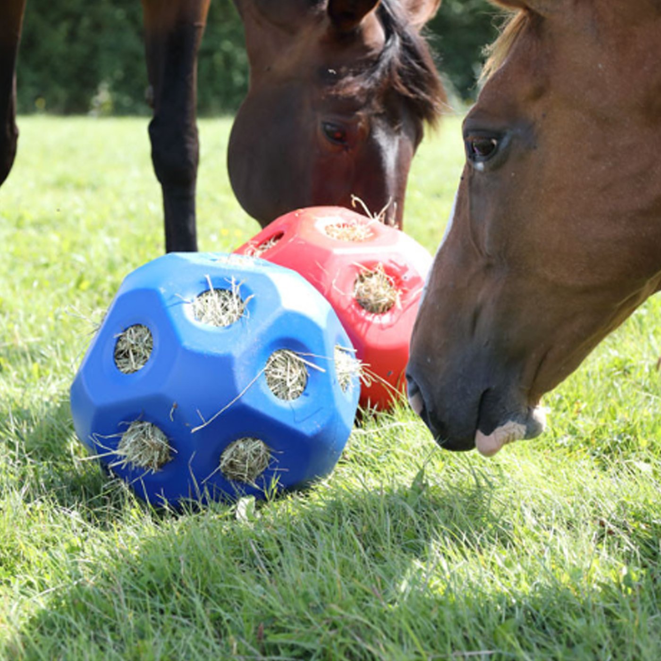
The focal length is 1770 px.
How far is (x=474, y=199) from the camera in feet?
14.4

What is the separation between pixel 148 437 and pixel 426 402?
845 mm

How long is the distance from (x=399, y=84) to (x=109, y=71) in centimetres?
3822

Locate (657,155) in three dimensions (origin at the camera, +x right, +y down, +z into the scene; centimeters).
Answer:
(74, -39, 399)

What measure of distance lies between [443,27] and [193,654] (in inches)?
1904

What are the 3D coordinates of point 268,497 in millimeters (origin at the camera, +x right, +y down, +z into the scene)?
(-174, 473, 5008)

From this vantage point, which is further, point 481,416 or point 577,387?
point 577,387

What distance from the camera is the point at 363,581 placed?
399 cm

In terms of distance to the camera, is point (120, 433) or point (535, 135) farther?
point (120, 433)

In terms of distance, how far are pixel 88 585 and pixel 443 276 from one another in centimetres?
121

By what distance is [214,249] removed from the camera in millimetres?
10953

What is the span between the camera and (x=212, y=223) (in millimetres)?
13180

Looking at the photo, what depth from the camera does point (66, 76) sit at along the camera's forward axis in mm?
45000

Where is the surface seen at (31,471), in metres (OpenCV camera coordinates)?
(-0.91, 0.43, 5.40)

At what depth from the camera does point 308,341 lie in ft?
16.8

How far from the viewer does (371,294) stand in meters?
6.13

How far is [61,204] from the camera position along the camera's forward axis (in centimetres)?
1495

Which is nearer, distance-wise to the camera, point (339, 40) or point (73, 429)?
point (73, 429)

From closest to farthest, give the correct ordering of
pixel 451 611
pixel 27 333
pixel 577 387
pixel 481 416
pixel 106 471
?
1. pixel 451 611
2. pixel 481 416
3. pixel 106 471
4. pixel 577 387
5. pixel 27 333

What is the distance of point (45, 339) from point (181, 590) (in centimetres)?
403

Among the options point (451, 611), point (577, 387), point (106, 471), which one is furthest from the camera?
point (577, 387)

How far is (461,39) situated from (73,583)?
47084 millimetres

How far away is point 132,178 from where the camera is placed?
18516 mm
